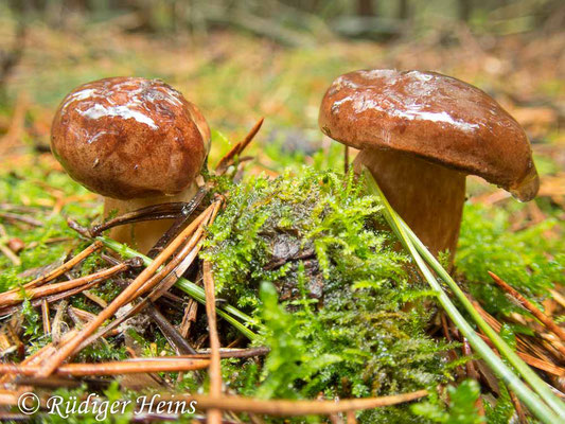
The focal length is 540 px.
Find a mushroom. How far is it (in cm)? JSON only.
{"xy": [427, 143], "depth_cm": 11.9}
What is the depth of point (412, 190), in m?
0.143
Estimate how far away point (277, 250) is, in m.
0.125
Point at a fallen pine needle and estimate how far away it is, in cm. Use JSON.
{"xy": [299, 405], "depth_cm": 9.2}
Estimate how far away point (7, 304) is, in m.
0.128
